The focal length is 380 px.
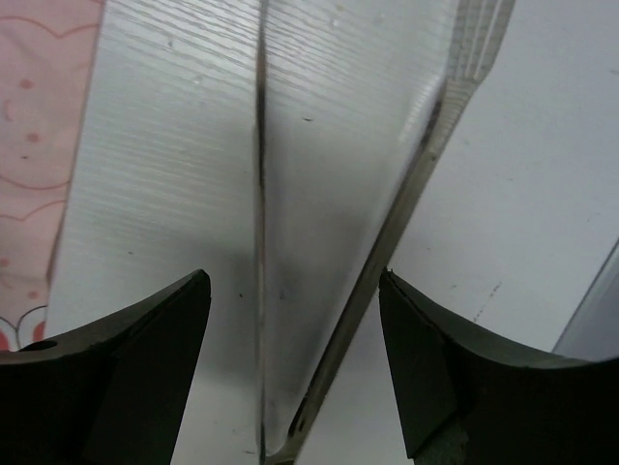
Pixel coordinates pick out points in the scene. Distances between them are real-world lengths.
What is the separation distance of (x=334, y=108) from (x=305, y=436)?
181 mm

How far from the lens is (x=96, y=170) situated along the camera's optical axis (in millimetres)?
160

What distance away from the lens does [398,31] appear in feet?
0.512

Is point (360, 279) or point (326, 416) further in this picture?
point (326, 416)

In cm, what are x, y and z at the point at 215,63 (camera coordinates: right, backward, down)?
(-3.8, -15.2, -7.1)

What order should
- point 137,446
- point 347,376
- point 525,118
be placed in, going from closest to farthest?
point 137,446
point 525,118
point 347,376

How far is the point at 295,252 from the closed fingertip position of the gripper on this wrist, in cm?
3.4

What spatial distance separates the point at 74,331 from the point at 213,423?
14.8 cm

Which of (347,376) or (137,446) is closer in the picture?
(137,446)

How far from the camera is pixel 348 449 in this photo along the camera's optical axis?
0.744 feet

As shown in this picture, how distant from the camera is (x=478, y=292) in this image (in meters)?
0.201

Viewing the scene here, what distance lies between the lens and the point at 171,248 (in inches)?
6.89

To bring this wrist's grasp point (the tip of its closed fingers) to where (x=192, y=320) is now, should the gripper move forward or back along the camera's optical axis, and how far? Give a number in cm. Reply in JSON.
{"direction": "back", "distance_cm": 2.2}

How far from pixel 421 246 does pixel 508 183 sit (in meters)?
0.052

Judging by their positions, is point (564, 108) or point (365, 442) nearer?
point (564, 108)

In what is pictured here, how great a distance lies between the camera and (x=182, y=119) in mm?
158

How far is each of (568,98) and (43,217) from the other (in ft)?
0.795

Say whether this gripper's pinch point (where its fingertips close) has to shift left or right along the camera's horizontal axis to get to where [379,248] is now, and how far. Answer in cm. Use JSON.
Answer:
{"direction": "right", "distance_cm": 4.1}

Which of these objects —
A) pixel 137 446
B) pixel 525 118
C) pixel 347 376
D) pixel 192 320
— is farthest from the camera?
pixel 347 376

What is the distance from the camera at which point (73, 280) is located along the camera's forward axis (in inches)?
6.87

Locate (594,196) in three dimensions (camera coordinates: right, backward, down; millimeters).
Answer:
(145, -191, -21)

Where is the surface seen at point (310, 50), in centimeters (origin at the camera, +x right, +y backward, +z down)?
(0.0, -15.5, -7.7)

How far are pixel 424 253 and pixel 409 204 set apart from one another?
2.7 cm

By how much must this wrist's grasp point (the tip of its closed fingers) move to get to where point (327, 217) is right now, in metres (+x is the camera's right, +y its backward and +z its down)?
(0.015, -0.029, -0.026)

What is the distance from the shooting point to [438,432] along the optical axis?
0.082m

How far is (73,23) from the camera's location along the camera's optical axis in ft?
0.466

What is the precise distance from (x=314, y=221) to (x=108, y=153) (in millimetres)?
94
